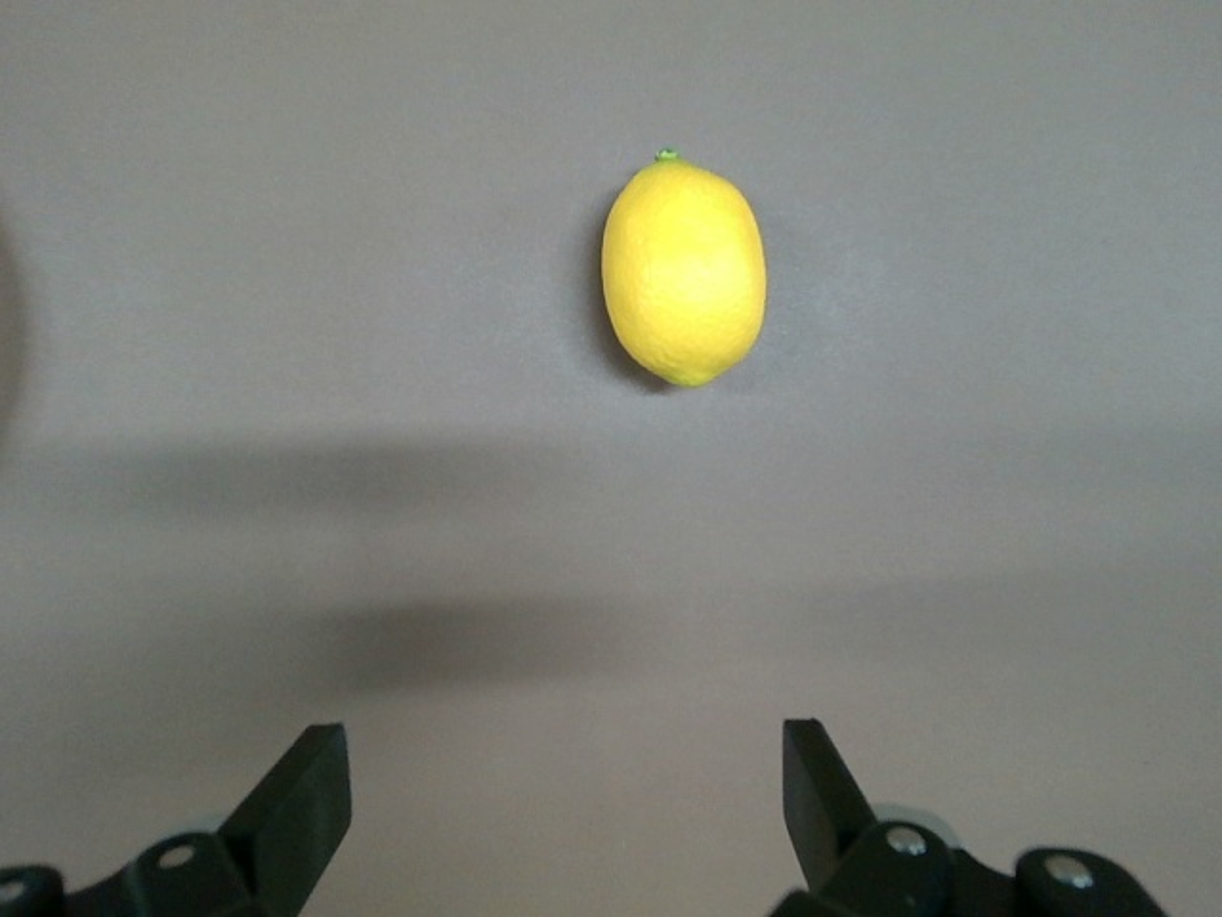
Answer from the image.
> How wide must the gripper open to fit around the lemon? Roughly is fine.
My estimate is 58mm.
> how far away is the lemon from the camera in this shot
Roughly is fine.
The depth is 243mm.
